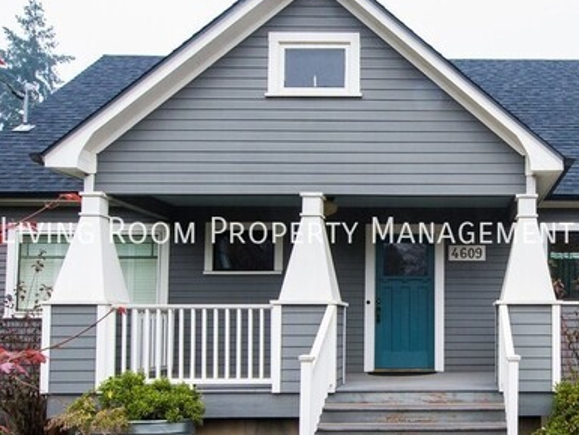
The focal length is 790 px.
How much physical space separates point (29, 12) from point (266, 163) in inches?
1760

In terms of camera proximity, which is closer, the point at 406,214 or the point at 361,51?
the point at 361,51

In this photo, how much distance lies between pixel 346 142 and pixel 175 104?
206cm

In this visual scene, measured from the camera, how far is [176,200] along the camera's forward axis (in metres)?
10.3

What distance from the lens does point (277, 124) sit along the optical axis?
363 inches

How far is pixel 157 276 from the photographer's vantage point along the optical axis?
1122 cm

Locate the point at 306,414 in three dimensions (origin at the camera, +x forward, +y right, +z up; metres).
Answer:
(7.72, 0.16, -1.94)

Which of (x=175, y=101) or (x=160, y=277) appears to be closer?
(x=175, y=101)

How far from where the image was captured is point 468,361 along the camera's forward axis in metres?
11.2

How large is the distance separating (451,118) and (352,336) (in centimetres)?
366

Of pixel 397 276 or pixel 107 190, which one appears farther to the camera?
pixel 397 276

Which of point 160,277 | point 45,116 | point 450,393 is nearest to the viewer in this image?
point 450,393

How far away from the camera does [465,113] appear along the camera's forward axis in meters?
9.13

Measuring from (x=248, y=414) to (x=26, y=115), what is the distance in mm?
7316

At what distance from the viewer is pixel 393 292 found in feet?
37.4

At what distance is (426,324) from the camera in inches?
447

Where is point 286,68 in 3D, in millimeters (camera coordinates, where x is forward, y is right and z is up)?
(9460, -36, 1782)

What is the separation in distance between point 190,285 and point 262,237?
49.0 inches

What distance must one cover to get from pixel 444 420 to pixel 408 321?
3.05m

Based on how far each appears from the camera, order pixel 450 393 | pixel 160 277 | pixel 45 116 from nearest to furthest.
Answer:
pixel 450 393
pixel 160 277
pixel 45 116

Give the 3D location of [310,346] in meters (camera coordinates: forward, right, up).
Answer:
(8.84, 0.24, -1.45)

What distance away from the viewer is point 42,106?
14028 mm

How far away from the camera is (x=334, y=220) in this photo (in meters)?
11.4
